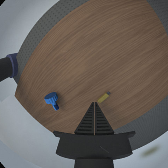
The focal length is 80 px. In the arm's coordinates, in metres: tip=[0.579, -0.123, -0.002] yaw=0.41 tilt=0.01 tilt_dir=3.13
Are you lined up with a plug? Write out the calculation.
Plug: at (103, 97)
Spot straight below the gripper: (94, 97)
Offset right in the picture ≈ 0.024 m
Offset up in the picture ≈ 0.005 m
Picture right, in the arm's axes = (cos(yaw), sin(yaw)) = (cos(0.41), sin(0.41)) = (0.917, 0.399)
Picture up, in the arm's axes = (-sin(yaw), cos(yaw)) = (-0.399, 0.917)
Move = offset right · picture right + offset up · picture up = 0.024 · (0.917, 0.399) + 0.005 · (-0.399, 0.917) = (0.020, 0.014) m
Target = tip + move = (0.579, -0.123) + (0.020, 0.014) = (0.599, -0.109) m
Distance to move = √(0.020² + 0.014²) = 0.024 m
Lined up (within 0.02 m)? 0.024 ≥ 0.02, so no
